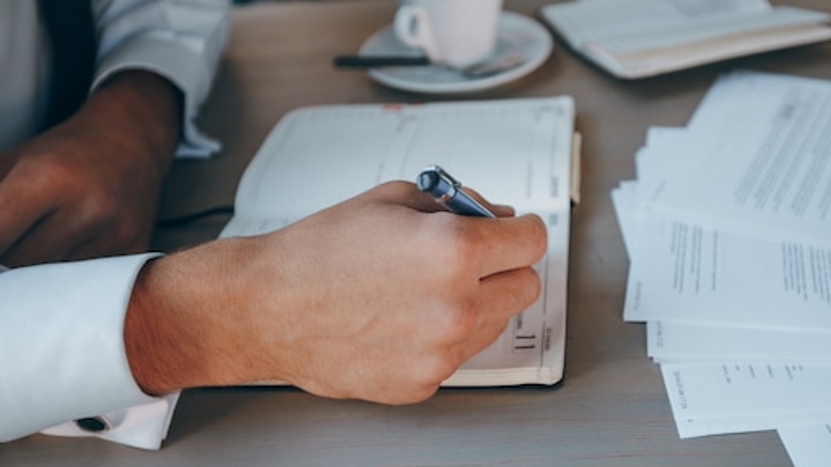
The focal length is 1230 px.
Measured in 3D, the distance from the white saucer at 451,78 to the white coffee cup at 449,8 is 53 millimetres.
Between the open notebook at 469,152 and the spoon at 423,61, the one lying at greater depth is the spoon.
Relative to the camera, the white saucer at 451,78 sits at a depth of 870 millimetres.
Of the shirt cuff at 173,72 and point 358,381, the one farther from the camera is the shirt cuff at 173,72.
